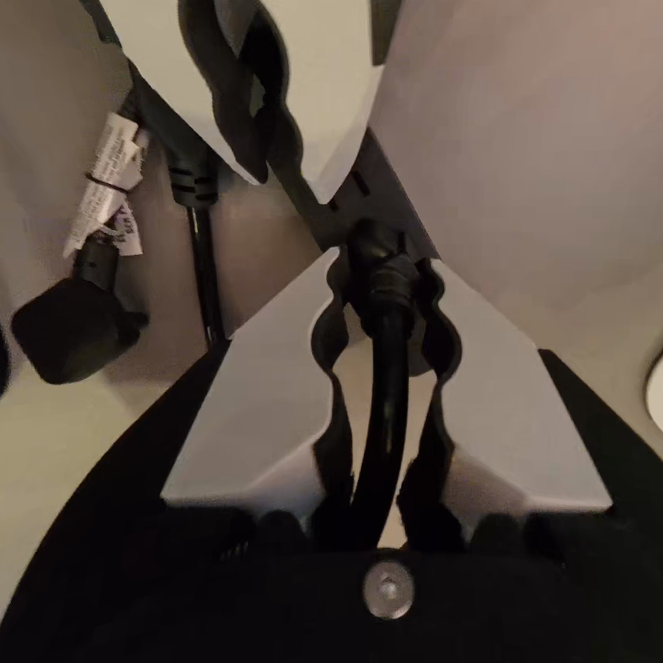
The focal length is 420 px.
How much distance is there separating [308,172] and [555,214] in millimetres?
105

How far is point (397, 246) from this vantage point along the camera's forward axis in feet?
0.437

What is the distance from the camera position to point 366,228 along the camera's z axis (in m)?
0.142

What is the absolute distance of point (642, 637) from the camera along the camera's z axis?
0.045 metres

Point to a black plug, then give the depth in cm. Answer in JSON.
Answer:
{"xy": [382, 264], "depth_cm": 12.1}

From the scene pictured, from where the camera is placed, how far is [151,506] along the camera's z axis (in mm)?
68

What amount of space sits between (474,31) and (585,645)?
179 millimetres

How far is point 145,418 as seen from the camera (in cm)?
8.2

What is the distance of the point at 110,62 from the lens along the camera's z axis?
6.81 inches

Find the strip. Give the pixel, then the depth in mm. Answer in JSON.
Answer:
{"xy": [373, 188], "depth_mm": 151}

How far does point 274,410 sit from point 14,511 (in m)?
0.268

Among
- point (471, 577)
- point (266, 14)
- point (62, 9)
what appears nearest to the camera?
point (471, 577)

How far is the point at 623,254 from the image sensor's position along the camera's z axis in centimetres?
16.3

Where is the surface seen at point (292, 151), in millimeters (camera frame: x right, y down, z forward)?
(-13, -67, 154)

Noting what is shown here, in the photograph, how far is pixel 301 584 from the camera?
53 millimetres

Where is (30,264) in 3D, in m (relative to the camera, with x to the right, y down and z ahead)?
(-0.135, -0.033, 0.214)

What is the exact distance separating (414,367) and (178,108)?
0.124m

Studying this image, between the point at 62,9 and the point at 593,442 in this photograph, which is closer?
the point at 593,442
